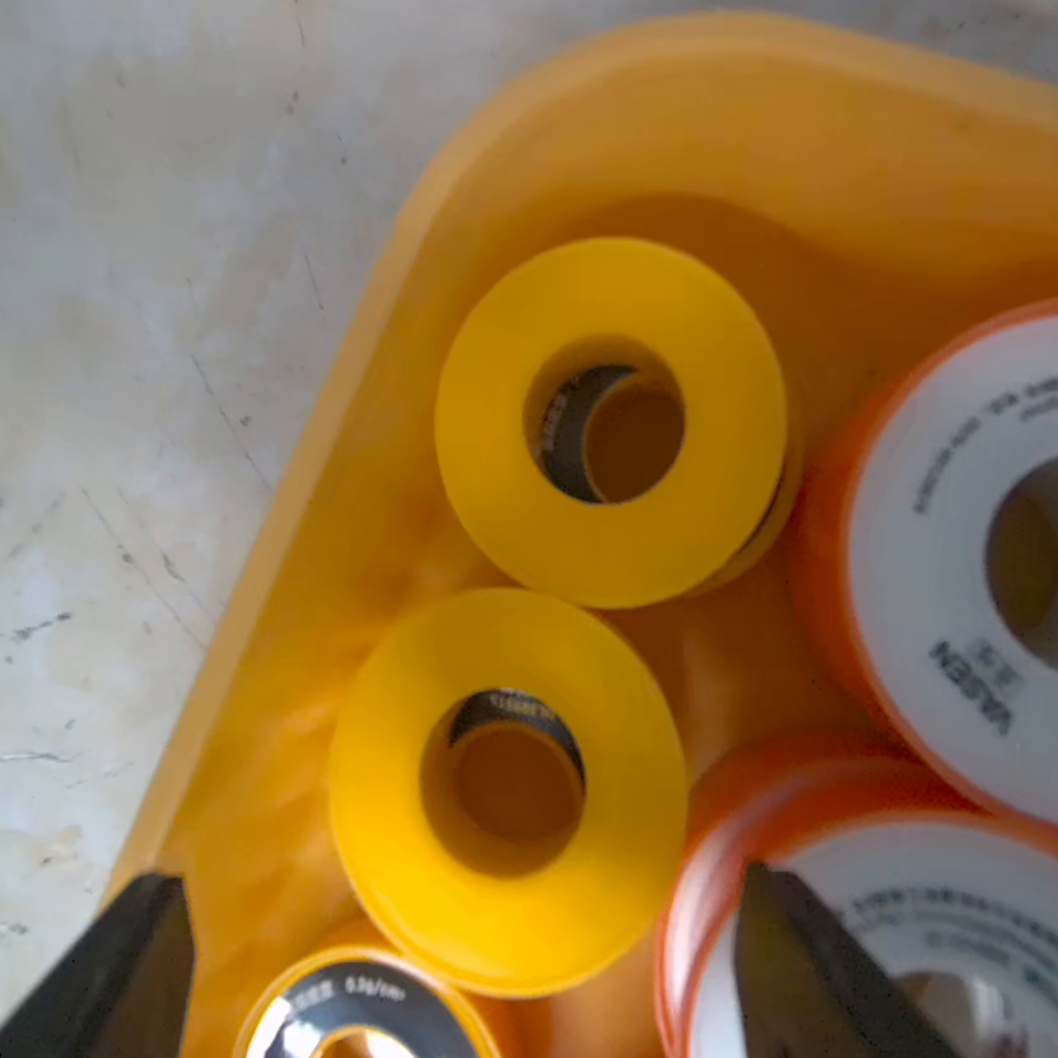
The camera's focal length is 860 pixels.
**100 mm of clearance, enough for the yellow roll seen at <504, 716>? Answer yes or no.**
Yes

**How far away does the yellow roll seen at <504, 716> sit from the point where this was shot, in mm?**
142

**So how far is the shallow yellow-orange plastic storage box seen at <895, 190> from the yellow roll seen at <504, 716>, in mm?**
101

